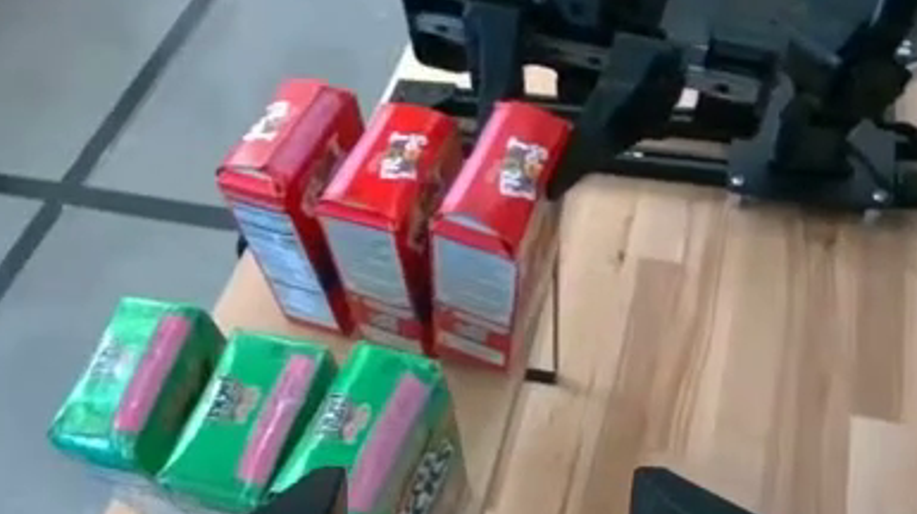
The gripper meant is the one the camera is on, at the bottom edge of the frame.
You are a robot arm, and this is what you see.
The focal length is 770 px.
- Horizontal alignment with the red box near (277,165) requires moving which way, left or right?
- Easy: left.
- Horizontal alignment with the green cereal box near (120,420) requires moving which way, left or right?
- Easy: left.
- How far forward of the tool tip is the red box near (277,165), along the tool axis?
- 274 mm forward.
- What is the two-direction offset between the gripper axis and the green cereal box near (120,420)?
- You'd move 130 mm left and 64 mm down.
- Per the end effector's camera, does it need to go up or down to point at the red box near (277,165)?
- Nudge it up.
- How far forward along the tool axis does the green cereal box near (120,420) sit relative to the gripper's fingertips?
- 175 mm along the approach axis.
